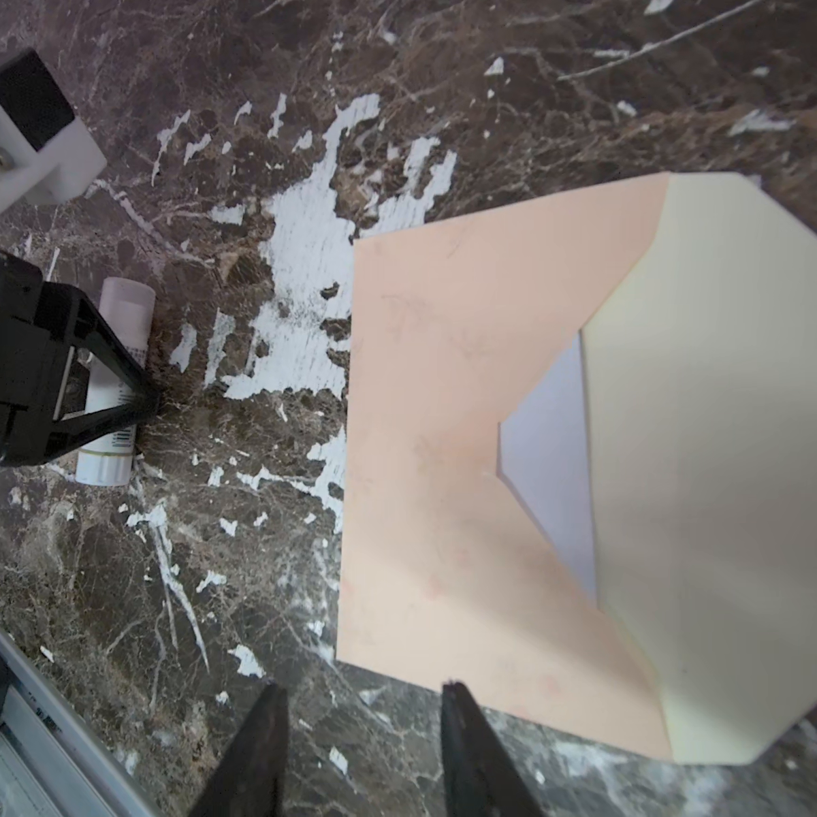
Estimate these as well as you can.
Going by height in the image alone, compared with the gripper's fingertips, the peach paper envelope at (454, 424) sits higher.
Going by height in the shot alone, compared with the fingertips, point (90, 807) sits lower.
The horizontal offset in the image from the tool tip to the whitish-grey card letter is 6.3 cm right.
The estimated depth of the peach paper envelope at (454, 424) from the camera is 16.7 cm.
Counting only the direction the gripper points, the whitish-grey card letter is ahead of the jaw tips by 6.6 cm.
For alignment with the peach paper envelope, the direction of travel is right.
